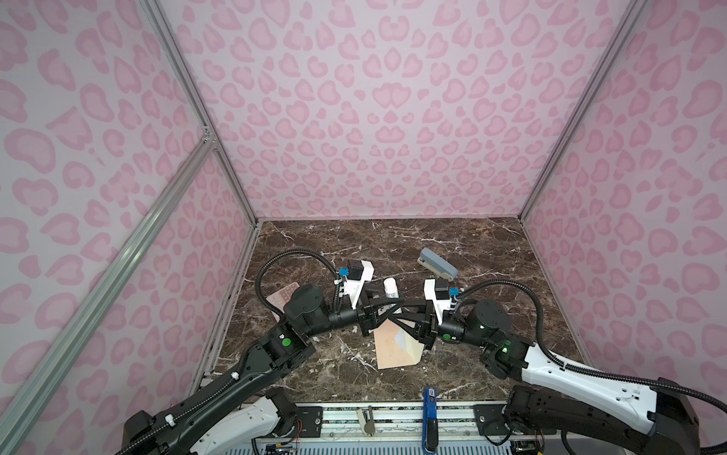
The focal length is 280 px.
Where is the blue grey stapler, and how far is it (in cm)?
(428, 258), 103.2 cm
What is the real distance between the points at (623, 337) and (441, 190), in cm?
73.9
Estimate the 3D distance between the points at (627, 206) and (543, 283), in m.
0.360
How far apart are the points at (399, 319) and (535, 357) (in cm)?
26.4
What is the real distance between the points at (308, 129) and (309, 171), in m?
0.167
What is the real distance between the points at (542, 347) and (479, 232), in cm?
71.7
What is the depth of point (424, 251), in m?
1.036
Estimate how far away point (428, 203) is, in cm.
121.8
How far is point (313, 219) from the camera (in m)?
1.243
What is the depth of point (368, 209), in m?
1.244
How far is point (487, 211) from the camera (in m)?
1.254
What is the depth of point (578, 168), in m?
0.948
